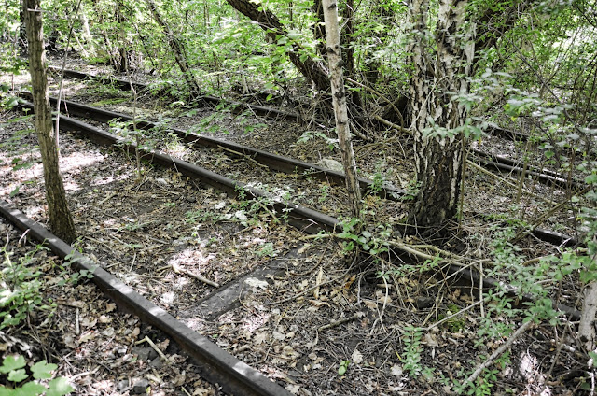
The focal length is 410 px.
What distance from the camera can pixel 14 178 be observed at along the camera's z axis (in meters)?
6.63

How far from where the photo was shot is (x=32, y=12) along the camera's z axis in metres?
4.05

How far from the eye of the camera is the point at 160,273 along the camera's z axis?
14.8ft

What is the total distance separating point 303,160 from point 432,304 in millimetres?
3796

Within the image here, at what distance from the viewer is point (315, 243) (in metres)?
4.89

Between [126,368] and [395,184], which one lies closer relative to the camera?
[126,368]

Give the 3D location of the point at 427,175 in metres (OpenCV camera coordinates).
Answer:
(1.38, -0.24, 4.37)

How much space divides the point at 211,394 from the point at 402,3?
5.55 m

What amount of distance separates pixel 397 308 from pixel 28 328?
3235mm

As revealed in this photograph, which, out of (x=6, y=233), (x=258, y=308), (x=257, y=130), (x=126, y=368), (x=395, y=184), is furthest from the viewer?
(x=257, y=130)

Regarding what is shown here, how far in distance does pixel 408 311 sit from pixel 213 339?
181 centimetres

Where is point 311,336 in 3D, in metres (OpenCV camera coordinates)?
(0.11, 1.24, 3.66)

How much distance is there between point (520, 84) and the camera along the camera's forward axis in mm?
4766

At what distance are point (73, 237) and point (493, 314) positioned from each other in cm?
467

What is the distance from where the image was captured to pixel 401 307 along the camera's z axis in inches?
154

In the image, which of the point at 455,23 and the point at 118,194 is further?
the point at 118,194

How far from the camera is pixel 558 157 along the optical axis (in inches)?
132

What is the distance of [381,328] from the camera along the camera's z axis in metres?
3.71

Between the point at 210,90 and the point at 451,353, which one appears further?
the point at 210,90

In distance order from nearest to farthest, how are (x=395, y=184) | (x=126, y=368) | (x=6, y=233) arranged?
(x=126, y=368) < (x=6, y=233) < (x=395, y=184)

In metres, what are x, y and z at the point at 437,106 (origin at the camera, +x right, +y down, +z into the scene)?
(1.40, -0.92, 4.10)

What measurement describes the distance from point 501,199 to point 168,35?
7.74 metres

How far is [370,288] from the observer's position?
13.7 ft
